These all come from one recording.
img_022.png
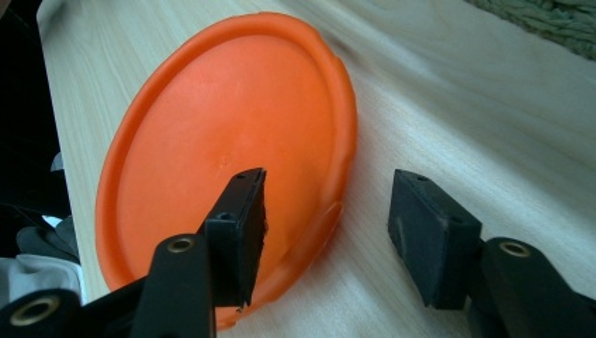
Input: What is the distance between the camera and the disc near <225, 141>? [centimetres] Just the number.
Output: 15.4
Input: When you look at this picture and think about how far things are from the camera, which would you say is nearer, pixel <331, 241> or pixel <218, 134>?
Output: pixel <331, 241>
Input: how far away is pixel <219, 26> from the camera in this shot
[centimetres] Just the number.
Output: 15.5
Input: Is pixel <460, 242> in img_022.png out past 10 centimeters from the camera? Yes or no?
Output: No
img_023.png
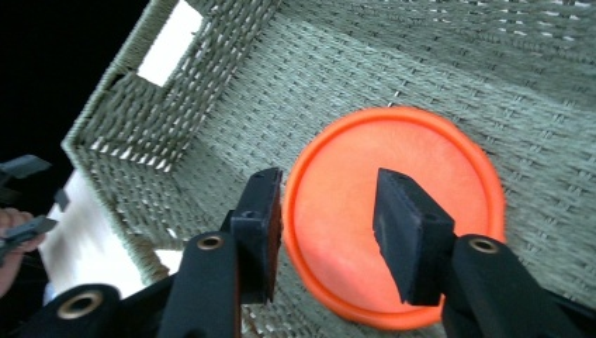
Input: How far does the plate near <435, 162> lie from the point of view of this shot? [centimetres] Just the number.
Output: 20.2
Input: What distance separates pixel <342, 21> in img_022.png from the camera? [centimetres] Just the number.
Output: 15.0
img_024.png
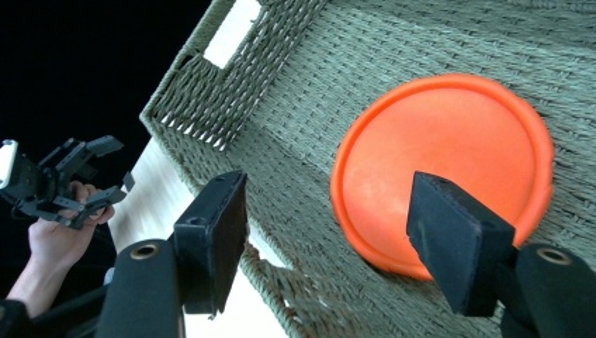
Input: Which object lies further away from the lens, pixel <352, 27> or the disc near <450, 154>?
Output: pixel <352, 27>
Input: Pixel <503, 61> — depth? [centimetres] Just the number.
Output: 22.7
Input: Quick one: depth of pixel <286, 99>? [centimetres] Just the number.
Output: 35.6
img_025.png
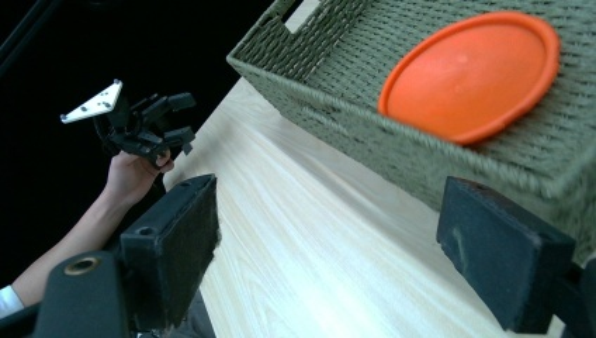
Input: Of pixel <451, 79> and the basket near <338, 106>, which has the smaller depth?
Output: basket near <338, 106>
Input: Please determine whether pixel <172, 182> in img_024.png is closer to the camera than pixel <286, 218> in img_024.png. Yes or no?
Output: No
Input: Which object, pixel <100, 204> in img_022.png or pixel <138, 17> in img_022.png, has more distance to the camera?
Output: pixel <138, 17> in img_022.png
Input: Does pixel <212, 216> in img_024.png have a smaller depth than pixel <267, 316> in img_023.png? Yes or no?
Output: Yes
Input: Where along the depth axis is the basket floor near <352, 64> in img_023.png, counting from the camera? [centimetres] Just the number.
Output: 27.6
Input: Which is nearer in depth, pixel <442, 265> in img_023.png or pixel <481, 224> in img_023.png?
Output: pixel <442, 265> in img_023.png
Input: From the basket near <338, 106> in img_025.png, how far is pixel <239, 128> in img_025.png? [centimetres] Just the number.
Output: 36.2
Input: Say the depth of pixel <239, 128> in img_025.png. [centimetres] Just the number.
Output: 54.2
